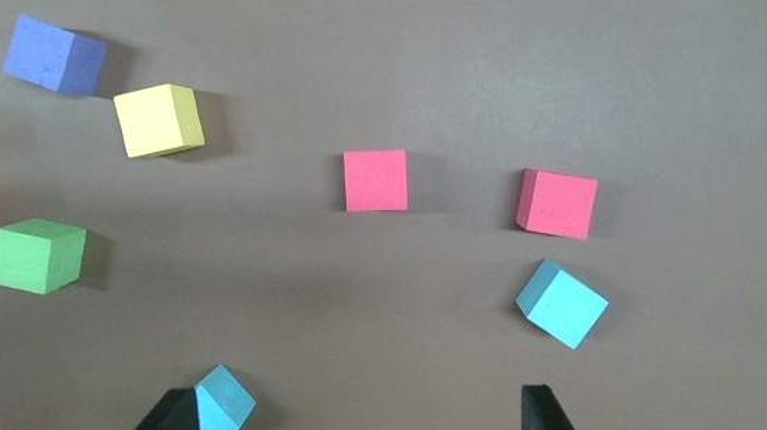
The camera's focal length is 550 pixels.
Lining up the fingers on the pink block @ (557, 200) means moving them 167 millimeters to the right and 12 millimeters up.
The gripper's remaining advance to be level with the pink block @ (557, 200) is 367 millimeters.
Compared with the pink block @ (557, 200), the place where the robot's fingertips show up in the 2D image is lower.
